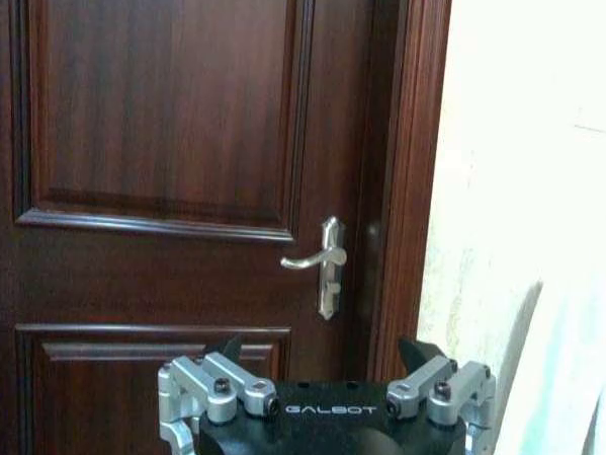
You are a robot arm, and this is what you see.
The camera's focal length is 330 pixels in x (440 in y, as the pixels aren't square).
[INFO] measured depth of the door handle at (320, 259): 564 millimeters
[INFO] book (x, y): no book in this image
[INFO] pixel (84, 274) distance to camera: 522 millimeters
